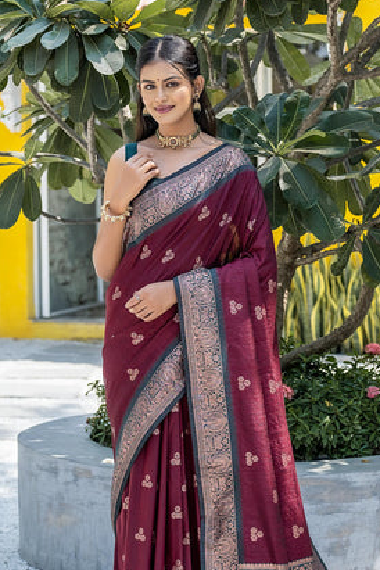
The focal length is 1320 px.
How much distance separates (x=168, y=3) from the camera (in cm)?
383

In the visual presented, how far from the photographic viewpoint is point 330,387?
16.2ft

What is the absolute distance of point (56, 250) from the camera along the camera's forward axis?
1196 cm

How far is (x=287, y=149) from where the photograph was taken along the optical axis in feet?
13.0

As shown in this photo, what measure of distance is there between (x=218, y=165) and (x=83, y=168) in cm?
172

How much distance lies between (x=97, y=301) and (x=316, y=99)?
8.23 meters

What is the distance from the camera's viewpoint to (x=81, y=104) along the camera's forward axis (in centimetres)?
392

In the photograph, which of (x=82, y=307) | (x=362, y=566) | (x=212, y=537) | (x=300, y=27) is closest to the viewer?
(x=212, y=537)

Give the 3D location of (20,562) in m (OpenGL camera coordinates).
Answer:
(-0.65, -1.06, -5.05)

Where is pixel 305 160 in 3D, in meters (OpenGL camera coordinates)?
(0.36, 0.39, -4.09)

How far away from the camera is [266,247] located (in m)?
3.62

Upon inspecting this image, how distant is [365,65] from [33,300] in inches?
281

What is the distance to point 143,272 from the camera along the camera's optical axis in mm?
3614

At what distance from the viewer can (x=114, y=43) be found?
3.81m

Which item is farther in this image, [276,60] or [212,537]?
[276,60]

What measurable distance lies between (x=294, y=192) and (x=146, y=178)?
55cm

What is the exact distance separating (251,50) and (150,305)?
9.94 feet

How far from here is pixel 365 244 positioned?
452 centimetres

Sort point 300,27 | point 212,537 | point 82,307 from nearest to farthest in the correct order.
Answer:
point 212,537 < point 300,27 < point 82,307

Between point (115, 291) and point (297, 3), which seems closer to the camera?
point (115, 291)

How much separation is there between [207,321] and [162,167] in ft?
1.45

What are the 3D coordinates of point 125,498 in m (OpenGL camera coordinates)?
(-0.18, -0.59, -3.67)

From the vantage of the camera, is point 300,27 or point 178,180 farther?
point 300,27
